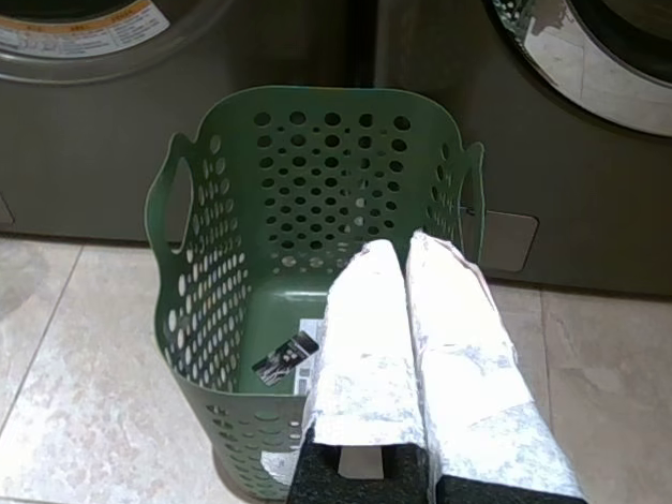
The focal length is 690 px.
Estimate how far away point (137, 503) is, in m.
0.801
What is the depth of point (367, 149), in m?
0.830
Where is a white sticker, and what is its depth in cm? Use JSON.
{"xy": [112, 32], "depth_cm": 74.2}
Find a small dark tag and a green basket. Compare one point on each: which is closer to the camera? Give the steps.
Small dark tag: pixel (297, 349), depth: about 93.8 cm
Green basket: pixel (330, 169), depth: about 85.2 cm
Comparison: 85.2 < 93.8
Closer to the camera: green basket
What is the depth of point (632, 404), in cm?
89.9
